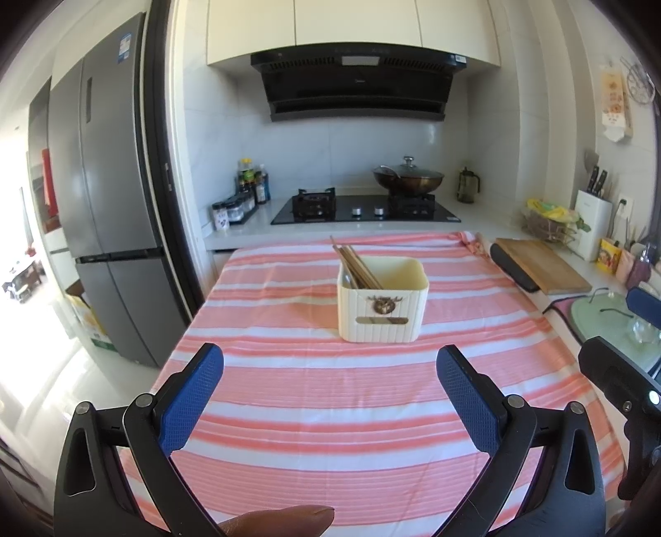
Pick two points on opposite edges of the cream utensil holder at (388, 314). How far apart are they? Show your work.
Actual span ≈ 15.4 cm
Opposite edges: (338, 298), (426, 300)
Apparent span = √((426 − 338)² + (300 − 298)²) = 88 px
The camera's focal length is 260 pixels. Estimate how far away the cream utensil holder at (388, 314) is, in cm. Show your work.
Distance from the camera = focal length × actual span / apparent span = 260 × 15.4 / 88 = 45.5 cm
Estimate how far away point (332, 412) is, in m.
0.348
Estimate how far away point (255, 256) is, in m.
0.828
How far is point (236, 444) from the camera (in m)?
0.293
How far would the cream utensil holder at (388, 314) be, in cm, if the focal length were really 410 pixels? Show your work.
Distance from the camera = focal length × actual span / apparent span = 410 × 15.4 / 88 = 71.8 cm
